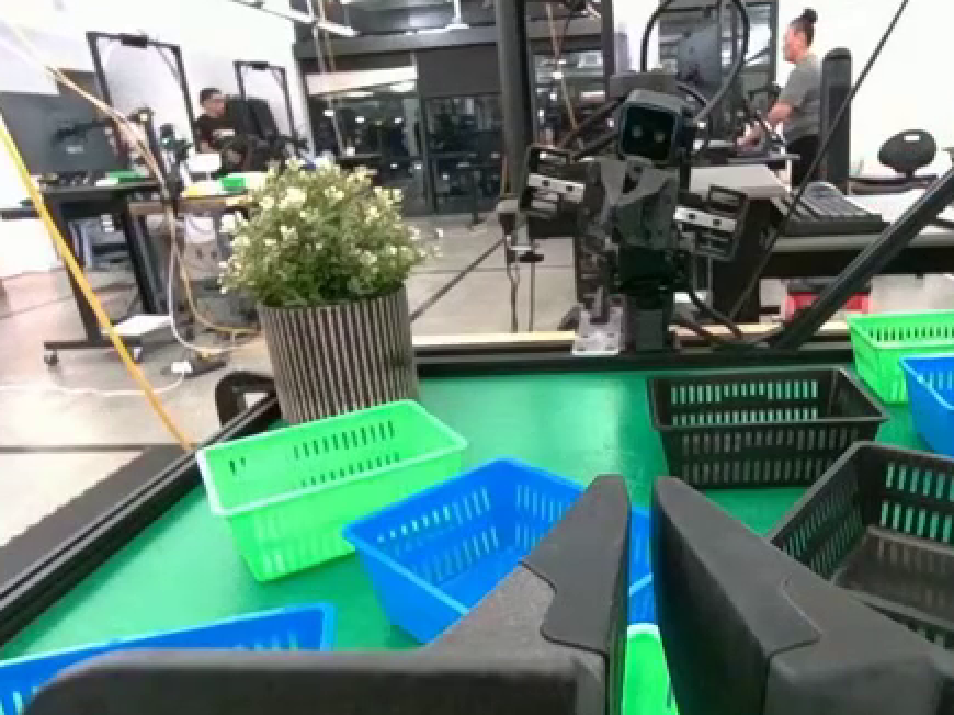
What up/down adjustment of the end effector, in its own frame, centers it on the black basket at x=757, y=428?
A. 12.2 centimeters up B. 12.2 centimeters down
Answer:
B.
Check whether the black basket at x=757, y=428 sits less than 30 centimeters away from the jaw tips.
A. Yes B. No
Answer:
B.
